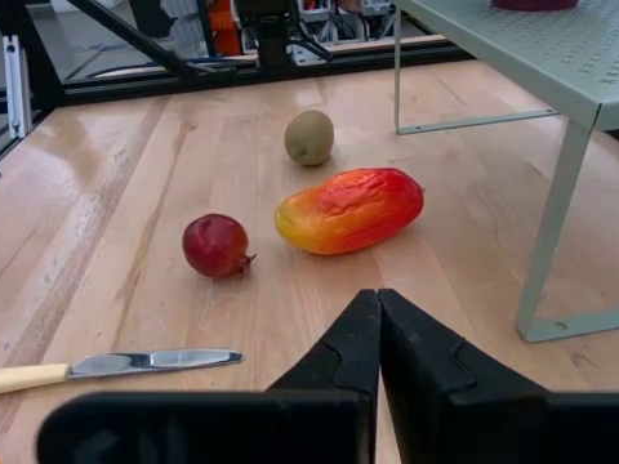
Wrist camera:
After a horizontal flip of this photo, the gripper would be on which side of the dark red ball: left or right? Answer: left
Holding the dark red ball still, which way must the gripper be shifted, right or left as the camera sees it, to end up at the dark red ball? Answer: left
